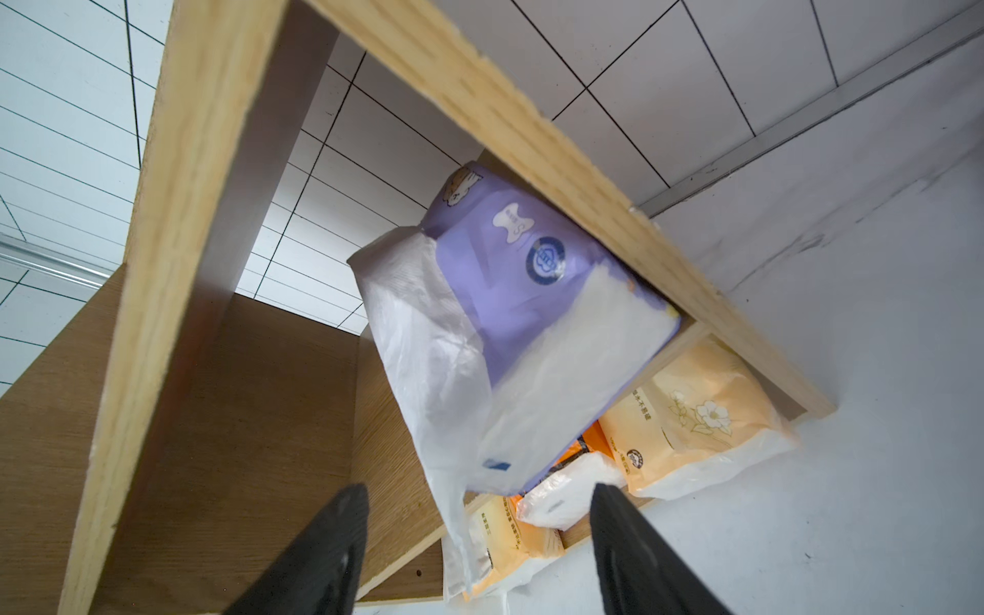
(1) my fingertips and the white tissue near (426, 372): how far apart, in millimetres? No need to be exact. Just the number.
Solution: 43
